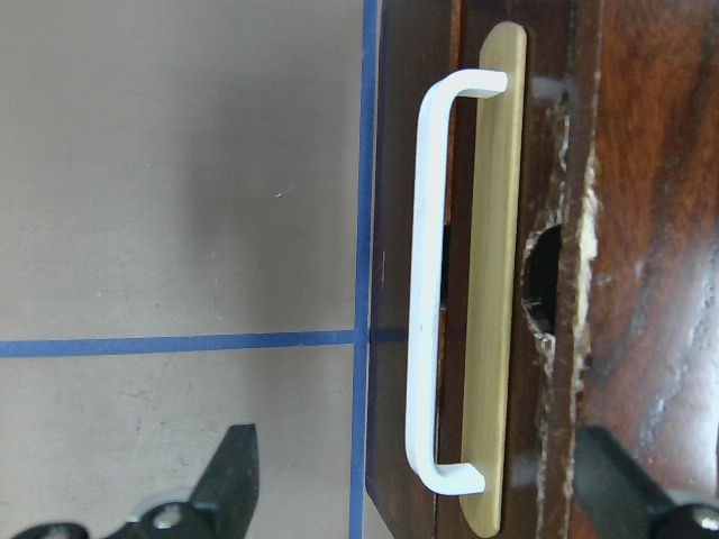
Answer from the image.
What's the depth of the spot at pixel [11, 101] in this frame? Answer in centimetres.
Approx. 29.1 centimetres
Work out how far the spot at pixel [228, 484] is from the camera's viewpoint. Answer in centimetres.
Approx. 11.8 centimetres
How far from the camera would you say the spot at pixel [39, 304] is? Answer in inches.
Approx. 11.9 inches
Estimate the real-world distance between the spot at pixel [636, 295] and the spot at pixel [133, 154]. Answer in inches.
Approx. 11.0 inches
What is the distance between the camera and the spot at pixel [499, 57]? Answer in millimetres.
Approx. 201 millimetres
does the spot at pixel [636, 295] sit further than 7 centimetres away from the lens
Yes
